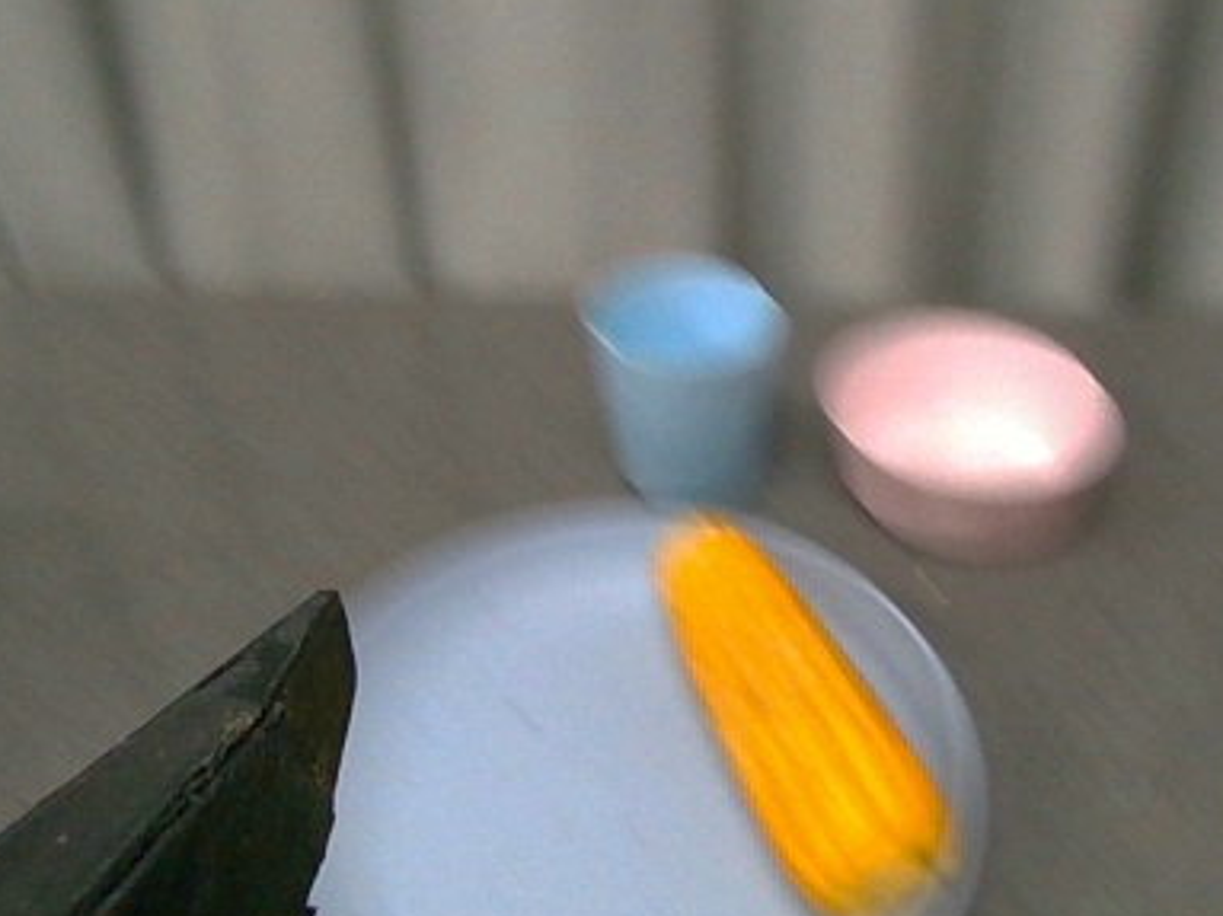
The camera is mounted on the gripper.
need width of the corn near (850, 809)
(1) 4.8 centimeters
(2) 1.4 centimeters
(3) 2.6 centimeters
(4) 0.7 centimeters

(1) 4.8 centimeters

For this image, determine the depth of the corn near (850, 809).
(1) 64.8 centimeters
(2) 117.1 centimeters
(3) 35.9 centimeters
(4) 19.9 centimeters

(3) 35.9 centimeters

